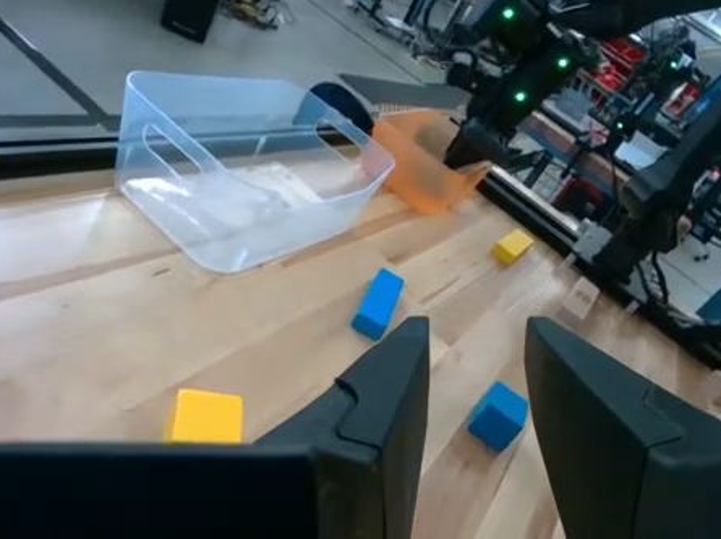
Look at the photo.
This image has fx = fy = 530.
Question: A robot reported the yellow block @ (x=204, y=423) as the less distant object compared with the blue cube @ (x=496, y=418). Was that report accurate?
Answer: yes

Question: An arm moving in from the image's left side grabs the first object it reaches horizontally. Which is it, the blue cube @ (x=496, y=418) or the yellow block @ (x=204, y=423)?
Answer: the yellow block

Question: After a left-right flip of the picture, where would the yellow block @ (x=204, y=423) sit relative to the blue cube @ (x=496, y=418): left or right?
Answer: right

